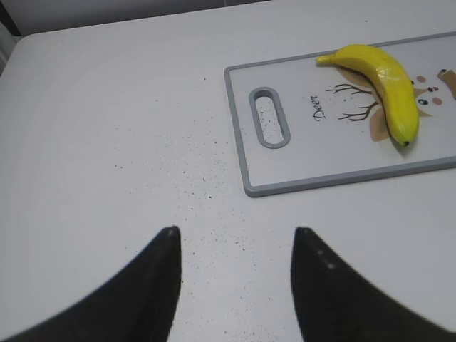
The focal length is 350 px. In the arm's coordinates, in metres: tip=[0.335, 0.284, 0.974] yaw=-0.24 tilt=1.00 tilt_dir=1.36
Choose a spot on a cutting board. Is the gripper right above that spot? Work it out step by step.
Cutting board: pixel (285, 174)
Going straight down, the gripper lands: below the image
Gap right in the image ≈ 0.052 m
Gap up in the image ≈ 0.186 m
Image right, in the arm's axes = (cos(yaw), sin(yaw)) = (cos(-0.24), sin(-0.24)) = (0.971, -0.238)
Image up, in the arm's axes = (-sin(yaw), cos(yaw)) = (0.238, 0.971)
Move = gap right * image right + gap up * image up = 0.052 * (0.971, -0.238) + 0.186 * (0.238, 0.971) = (0.095, 0.168) m
New position = tip + move = (0.335, 0.284) + (0.095, 0.168) = (0.430, 0.452) m
Distance to move = sqrt(0.095^2 + 0.168^2) = 0.193 m
Lined up (within 0.02 m)? 0.193 >= 0.02, so no
